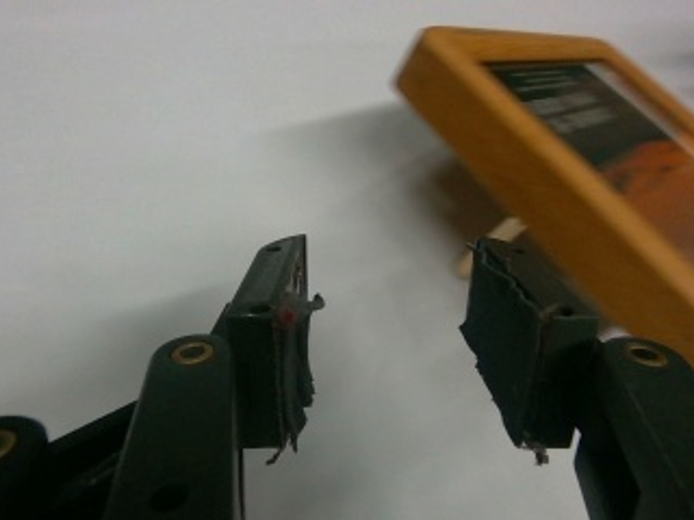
The distance from the camera to pixel (675, 378) is 6.3 cm.
The camera's distance to pixel (417, 146) comes out to 20.4 cm.
Between pixel (445, 375) and pixel (434, 72), the object deeper in the scene is pixel (445, 375).
The photo places pixel (81, 395) at a depth of 12.4 cm.
Pixel (430, 239) has a depth from the camera of 18.0 cm.
Relative to the camera, pixel (669, 393) sits at a depth of 6.0 cm.
From pixel (445, 375) to pixel (675, 378) it is 9.3 cm.
